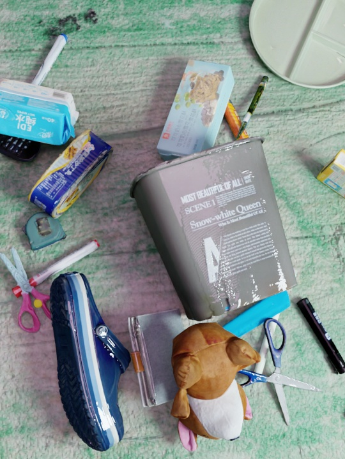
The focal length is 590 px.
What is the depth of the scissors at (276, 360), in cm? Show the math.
Edge pixels: (269, 318), (288, 424)
True size across the line of sight ≈ 16.5 cm
Apparent size = √((288 − 269)² + (424 − 318)²) = 108 px
Distance from the camera = focal length × true size ÷ apparent size = 590 × 16.5 ÷ 108 = 90.1 cm
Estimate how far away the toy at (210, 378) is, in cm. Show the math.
Edge pixels: (195, 324), (194, 450)
True size across the line of sight ≈ 17.4 cm
Apparent size = √((195 − 194)² + (450 − 324)²) = 126 px
Distance from the camera = focal length × true size ÷ apparent size = 590 × 17.4 ÷ 126 = 81.5 cm
